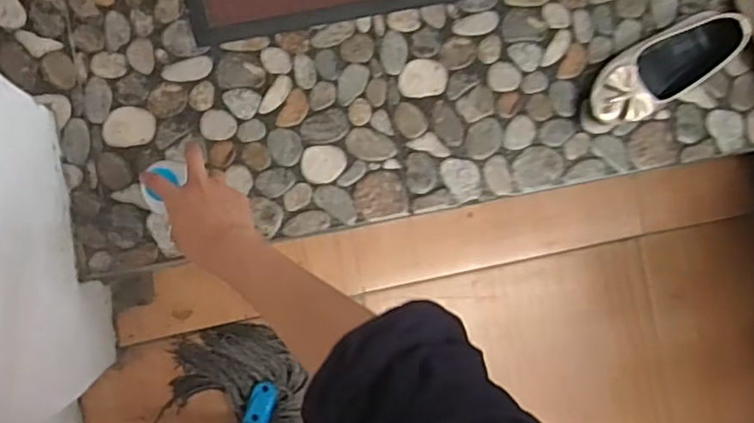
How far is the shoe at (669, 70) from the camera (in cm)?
88.1
